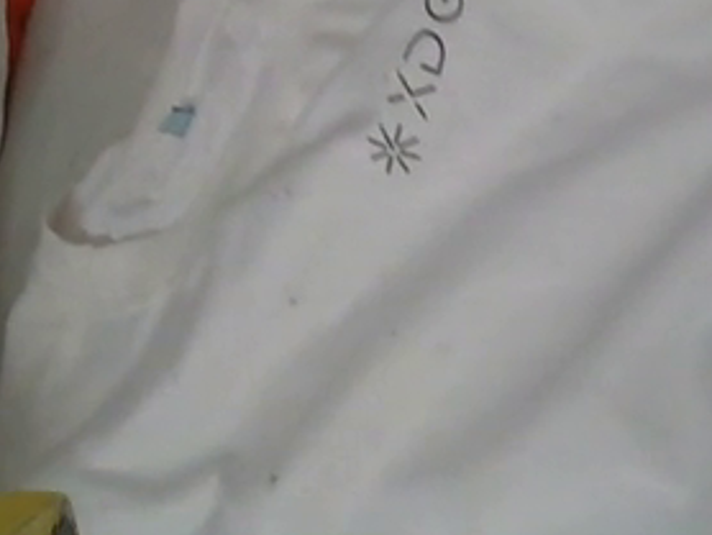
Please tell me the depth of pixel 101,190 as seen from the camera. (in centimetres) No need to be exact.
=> Approximately 48 centimetres.
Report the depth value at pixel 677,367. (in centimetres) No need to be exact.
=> It's 25 centimetres away.
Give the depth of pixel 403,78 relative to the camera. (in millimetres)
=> I'd say 330 millimetres.
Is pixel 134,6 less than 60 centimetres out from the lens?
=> yes
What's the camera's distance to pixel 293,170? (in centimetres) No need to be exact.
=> Maybe 36 centimetres.
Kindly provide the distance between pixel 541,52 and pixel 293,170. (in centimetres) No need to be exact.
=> roughly 11 centimetres
